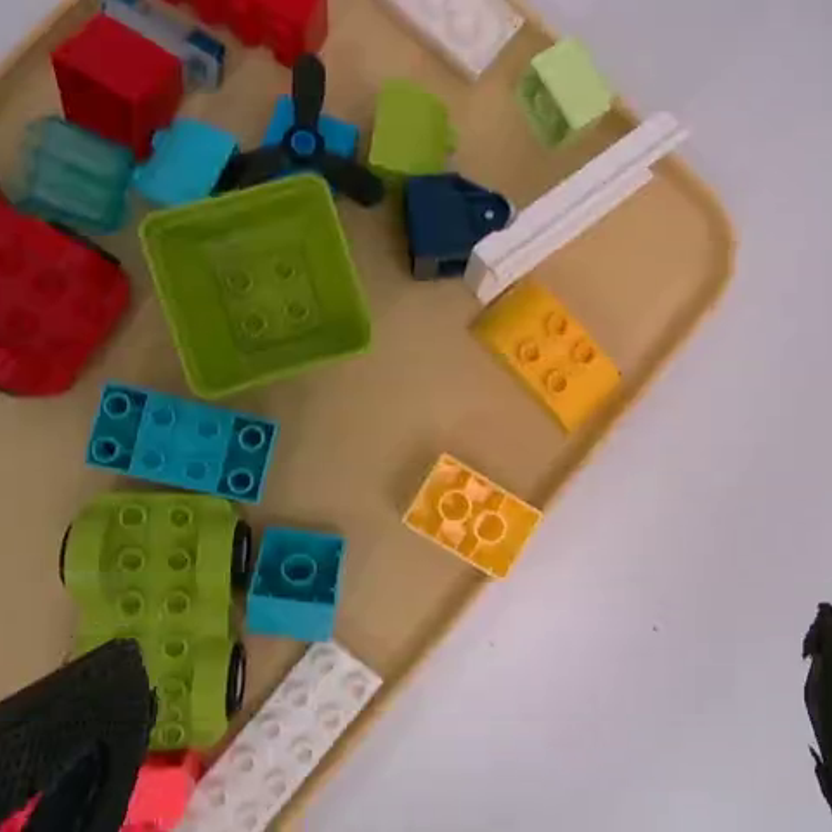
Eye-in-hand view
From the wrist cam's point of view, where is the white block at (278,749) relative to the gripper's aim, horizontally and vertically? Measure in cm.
8 centimetres left and 16 centimetres down
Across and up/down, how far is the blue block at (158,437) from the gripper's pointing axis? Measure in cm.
12 centimetres left and 4 centimetres down
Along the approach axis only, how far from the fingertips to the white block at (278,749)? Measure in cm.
approximately 11 centimetres
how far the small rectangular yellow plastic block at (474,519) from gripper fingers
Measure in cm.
approximately 17 centimetres
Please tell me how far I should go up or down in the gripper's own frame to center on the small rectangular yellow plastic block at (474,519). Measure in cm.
8 centimetres down
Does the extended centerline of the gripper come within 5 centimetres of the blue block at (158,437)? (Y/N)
N
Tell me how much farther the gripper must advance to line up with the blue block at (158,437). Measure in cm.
approximately 15 centimetres
